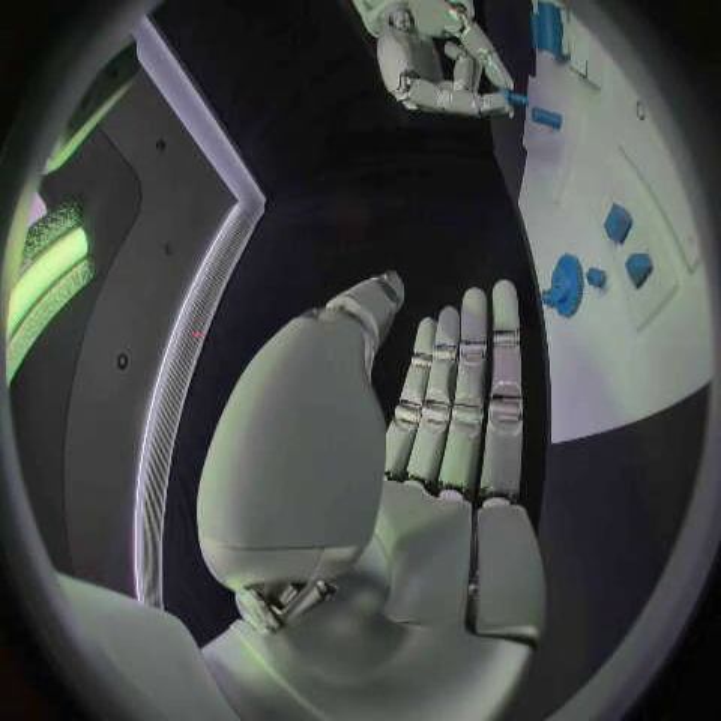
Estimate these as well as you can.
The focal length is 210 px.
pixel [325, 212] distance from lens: 108.2 centimeters
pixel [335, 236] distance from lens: 97.2 centimeters
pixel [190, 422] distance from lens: 107.1 centimeters
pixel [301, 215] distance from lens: 118.6 centimeters
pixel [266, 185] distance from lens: 149.9 centimeters
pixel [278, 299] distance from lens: 101.1 centimeters
